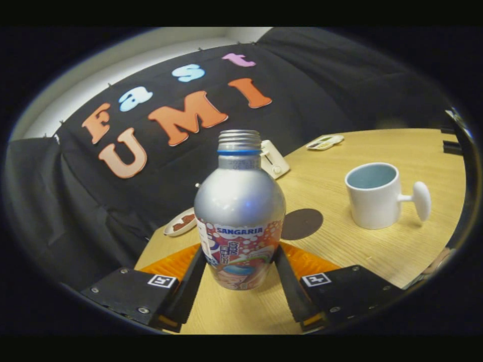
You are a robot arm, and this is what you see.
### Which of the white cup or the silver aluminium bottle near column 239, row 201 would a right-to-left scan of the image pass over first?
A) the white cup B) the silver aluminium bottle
A)

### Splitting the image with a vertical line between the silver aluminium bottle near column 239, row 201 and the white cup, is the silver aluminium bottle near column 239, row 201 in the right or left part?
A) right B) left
B)

